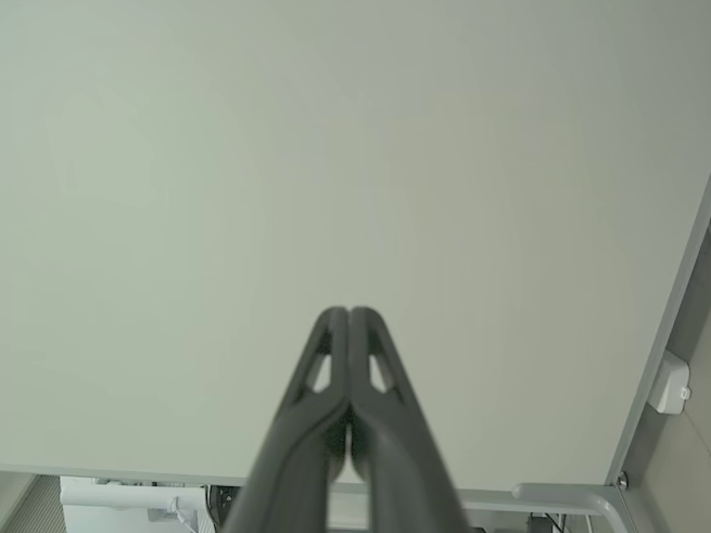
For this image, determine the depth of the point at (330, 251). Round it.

77 centimeters.

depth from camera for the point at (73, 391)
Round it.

90 centimeters.

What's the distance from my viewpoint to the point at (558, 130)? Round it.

68 centimeters.

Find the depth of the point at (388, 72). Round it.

66 centimeters.

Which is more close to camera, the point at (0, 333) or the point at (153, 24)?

The point at (153, 24).

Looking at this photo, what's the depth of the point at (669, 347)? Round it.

92 centimeters.

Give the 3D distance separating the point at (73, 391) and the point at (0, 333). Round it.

15 centimeters.

